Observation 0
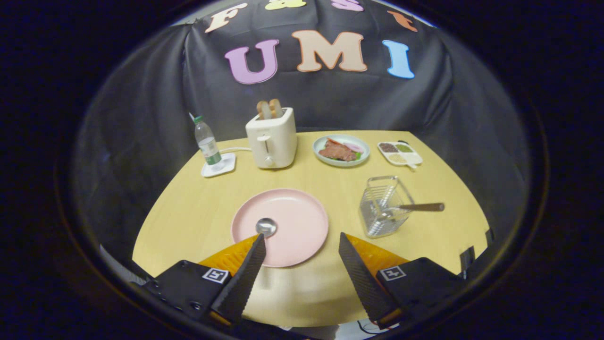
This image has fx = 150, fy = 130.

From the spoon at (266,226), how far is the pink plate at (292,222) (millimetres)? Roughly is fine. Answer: Somewhere around 60 mm.
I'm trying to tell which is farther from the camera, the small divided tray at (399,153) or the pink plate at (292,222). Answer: The small divided tray, it's more distant.
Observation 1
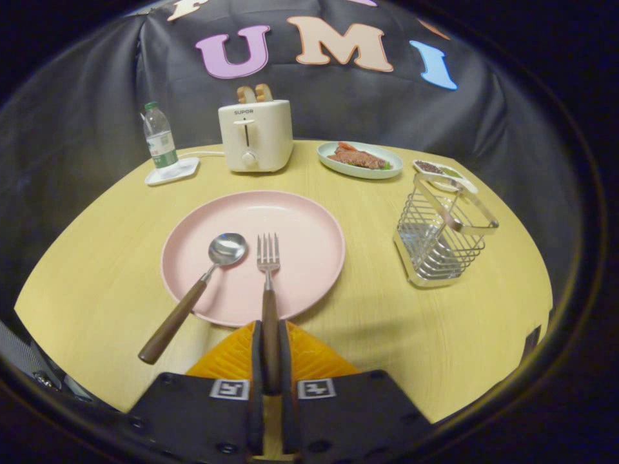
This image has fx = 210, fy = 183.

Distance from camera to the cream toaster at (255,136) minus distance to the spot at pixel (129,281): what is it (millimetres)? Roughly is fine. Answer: The cream toaster at (255,136) is farther by 161 mm.
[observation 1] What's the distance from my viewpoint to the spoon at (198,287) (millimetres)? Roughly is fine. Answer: Roughly 162 mm from the viewpoint.
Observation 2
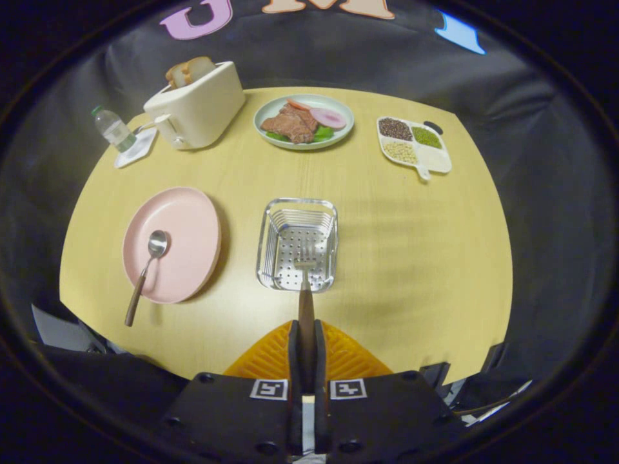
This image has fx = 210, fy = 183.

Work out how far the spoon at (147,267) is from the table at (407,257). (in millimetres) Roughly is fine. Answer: I get 428 mm.
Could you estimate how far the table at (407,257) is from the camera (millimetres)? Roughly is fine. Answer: Maybe 305 mm.
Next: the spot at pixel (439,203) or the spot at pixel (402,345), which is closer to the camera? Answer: The nearer one is the spot at pixel (402,345).
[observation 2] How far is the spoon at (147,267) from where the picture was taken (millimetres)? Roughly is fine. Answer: The depth is 272 mm.
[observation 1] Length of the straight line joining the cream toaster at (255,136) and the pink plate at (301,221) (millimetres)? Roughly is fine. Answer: I'd say 222 mm.
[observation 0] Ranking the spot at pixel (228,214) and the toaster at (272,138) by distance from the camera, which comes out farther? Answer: Farther: the toaster at (272,138)
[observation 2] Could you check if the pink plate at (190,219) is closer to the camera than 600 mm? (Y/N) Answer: Y
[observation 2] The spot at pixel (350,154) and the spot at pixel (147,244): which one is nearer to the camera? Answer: The spot at pixel (147,244).
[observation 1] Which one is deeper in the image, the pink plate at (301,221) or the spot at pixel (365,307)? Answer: The pink plate at (301,221) is more distant.
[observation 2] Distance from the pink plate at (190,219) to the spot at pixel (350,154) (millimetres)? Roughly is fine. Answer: Best guess: 321 mm.
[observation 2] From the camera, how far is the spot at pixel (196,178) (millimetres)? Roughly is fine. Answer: Approximately 359 mm.
